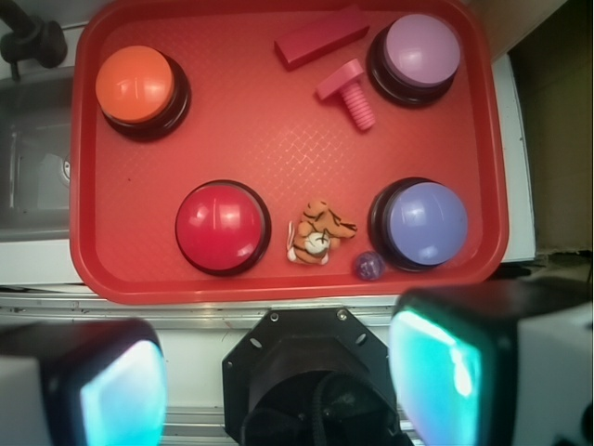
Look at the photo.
i need the depth for the red button near (222, 226)
A: 24.5cm
B: 12.2cm
Answer: A
Estimate how far the red tray near (277, 139) lies from the blue button near (426, 221) in the physical scene.
A: 14.9cm
B: 7.3cm
Answer: A
Say the depth of the spot at pixel (564, 259).
A: 27.3cm
B: 12.6cm
Answer: A
How far is the purple ball near (368, 267) located from the tiger toy near (317, 233)?
A: 2.9cm
B: 5.4cm
C: 10.0cm
Answer: B
Please tell me the depth of the purple ball near (368, 267) as seen from the camera.
A: 26.3cm
B: 43.6cm
C: 119.4cm
D: 72.1cm
Answer: A
what's the real distance the spot at pixel (154, 281) to the red button near (222, 226)
A: 8.8cm
B: 5.3cm
Answer: A
